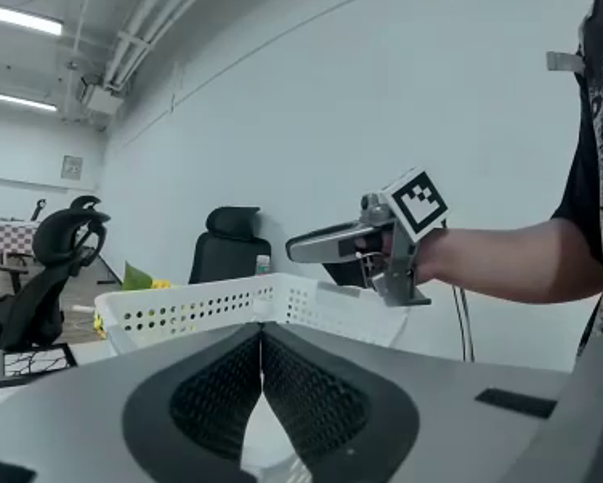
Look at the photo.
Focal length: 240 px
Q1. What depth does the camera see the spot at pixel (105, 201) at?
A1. approximately 3.84 m

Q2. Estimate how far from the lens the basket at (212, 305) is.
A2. approximately 0.36 m

